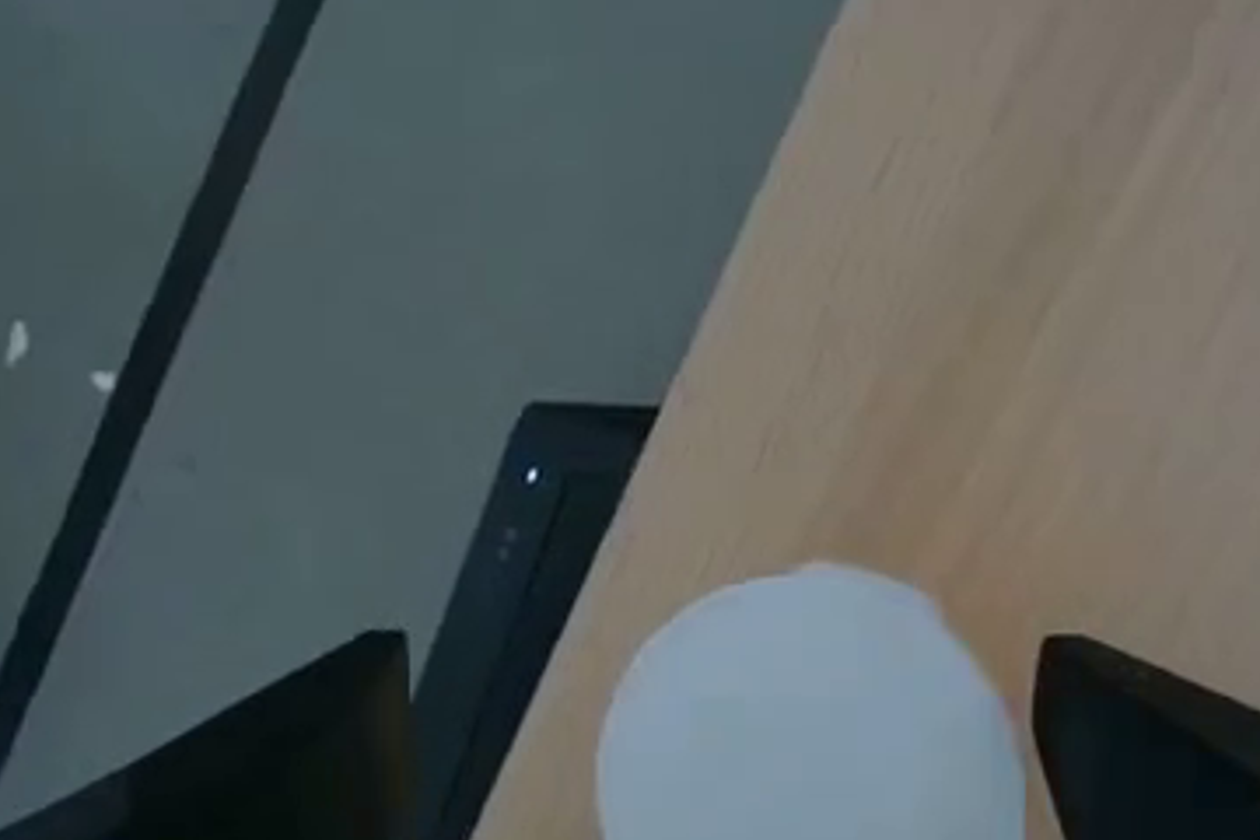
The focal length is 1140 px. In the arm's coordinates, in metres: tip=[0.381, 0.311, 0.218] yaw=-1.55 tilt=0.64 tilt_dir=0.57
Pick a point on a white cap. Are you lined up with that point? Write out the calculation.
White cap: at (813, 785)
Spot straight below the gripper: (764, 695)
Gap right in the image ≈ 0.005 m
Gap up in the image ≈ -0.009 m
Image right, in the arm's axes = (cos(yaw), sin(yaw)) = (cos(-1.55), sin(-1.55)) = (0.021, -1.000)
Image up, in the arm's axes = (-sin(yaw), cos(yaw)) = (1.000, 0.021)
Move = gap right × image right + gap up × image up = 0.005 × (0.021, -1.000) + (-0.009) × (1.000, 0.021) = (-0.009, -0.005) m
Target = tip + move = (0.381, 0.311) + (-0.009, -0.005) = (0.372, 0.306) m
Length of the move = √((-0.009)² + (-0.005)²) = 0.010 m
Lined up (within 0.02 m)? 0.010 < 0.02, so yes
